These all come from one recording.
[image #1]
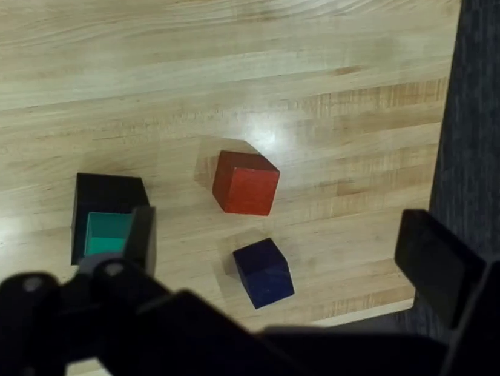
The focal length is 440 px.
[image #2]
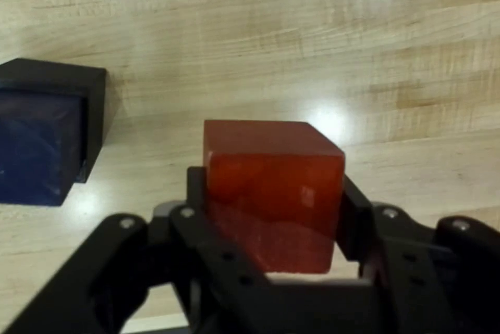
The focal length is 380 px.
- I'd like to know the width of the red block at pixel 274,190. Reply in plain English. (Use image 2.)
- To grasp the red block at pixel 274,190, the gripper must open about 49 mm.
